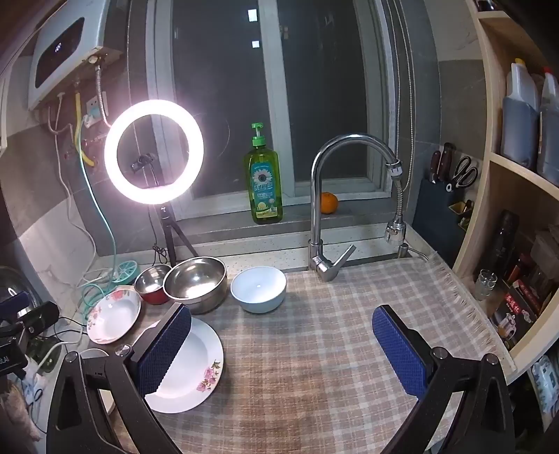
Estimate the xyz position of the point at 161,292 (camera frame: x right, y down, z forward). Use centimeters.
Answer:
(-27.1, 11.3, 42.9)

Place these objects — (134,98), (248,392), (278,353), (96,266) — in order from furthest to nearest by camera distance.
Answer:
1. (96,266)
2. (134,98)
3. (278,353)
4. (248,392)

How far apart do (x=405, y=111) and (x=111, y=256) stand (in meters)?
1.14

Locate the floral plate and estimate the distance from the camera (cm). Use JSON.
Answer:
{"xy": [196, 370], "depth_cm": 30.7}

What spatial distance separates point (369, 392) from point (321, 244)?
0.33 m

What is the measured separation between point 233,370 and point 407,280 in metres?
0.43

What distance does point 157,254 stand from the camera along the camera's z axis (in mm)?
640

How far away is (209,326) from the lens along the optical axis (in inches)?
14.50

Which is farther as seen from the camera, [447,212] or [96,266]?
[96,266]

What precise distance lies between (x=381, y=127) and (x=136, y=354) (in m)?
0.85

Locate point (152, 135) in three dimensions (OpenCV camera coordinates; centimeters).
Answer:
(-40.8, -33.9, 53.3)

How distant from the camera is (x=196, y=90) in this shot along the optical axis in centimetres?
51.3

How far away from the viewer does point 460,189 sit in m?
0.44

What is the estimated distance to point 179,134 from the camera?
22.32 inches

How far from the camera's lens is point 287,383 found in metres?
0.30

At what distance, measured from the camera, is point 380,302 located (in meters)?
0.41

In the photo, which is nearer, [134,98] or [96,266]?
[134,98]

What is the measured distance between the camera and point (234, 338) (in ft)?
1.22
